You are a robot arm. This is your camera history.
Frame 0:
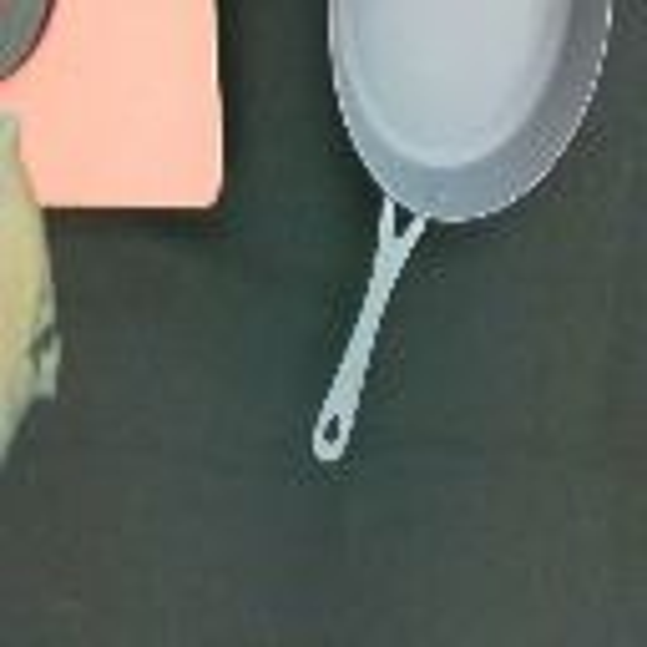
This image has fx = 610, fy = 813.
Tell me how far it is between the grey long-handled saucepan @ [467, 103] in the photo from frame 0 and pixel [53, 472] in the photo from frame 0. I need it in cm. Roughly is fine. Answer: 26 centimetres
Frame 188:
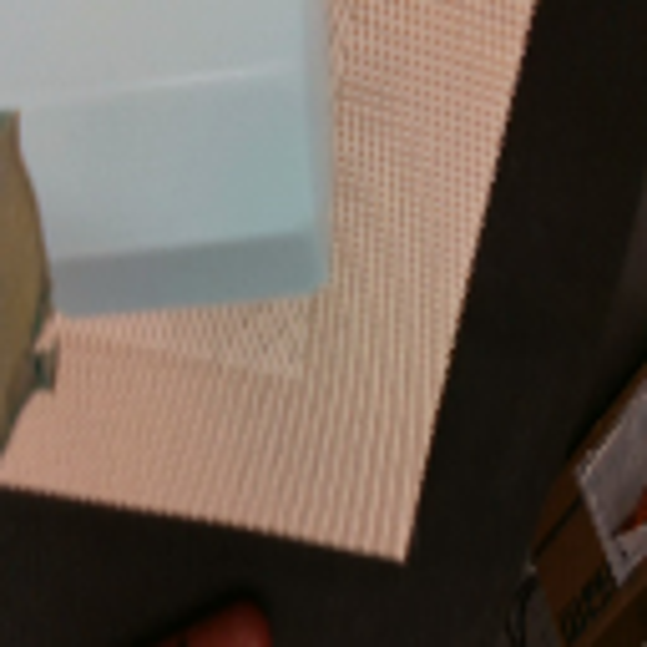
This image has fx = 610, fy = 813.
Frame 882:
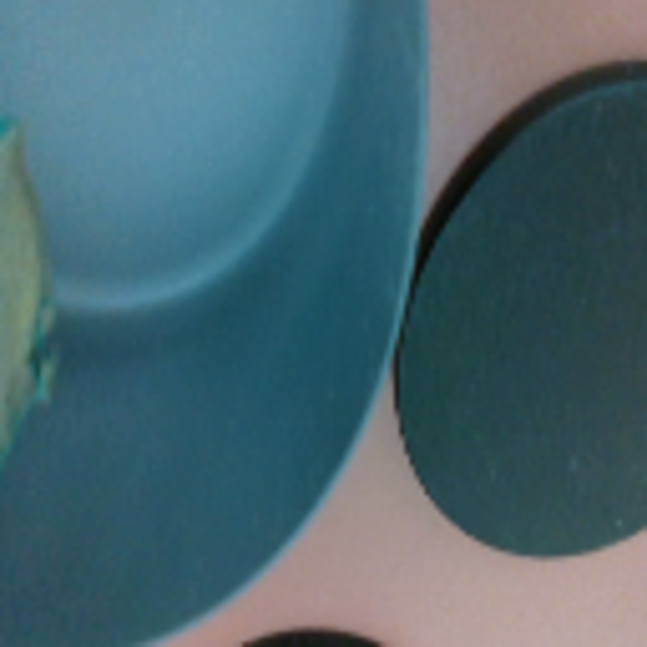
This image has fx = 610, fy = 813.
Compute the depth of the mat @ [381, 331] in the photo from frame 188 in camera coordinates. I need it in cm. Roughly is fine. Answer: 17 centimetres
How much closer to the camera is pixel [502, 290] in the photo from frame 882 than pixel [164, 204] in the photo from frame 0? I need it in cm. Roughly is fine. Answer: 12 centimetres
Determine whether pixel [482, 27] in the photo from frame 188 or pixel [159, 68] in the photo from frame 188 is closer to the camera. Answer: Pixel [159, 68] in the photo from frame 188
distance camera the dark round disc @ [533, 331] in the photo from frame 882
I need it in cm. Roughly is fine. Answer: 15 centimetres
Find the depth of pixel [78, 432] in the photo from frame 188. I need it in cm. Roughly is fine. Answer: 18 centimetres
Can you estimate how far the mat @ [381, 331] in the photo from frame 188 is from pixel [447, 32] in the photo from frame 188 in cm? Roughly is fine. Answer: 6 centimetres
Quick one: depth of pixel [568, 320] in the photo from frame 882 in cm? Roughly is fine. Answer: 15 centimetres
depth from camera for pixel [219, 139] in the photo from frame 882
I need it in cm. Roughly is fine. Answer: 12 centimetres
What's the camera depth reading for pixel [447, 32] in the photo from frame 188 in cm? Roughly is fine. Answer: 14 centimetres
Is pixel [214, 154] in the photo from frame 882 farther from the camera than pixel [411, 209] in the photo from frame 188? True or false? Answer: False
